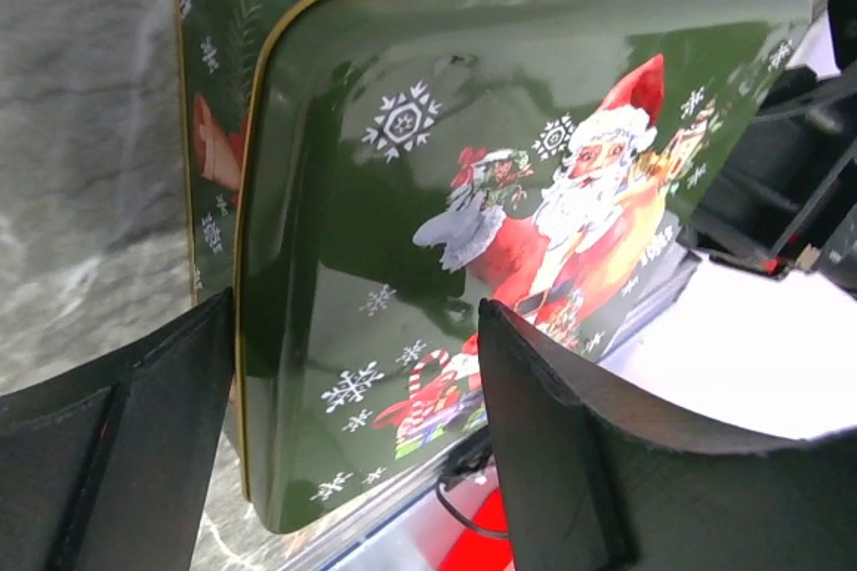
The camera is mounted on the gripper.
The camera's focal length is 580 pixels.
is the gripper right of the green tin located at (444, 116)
No.
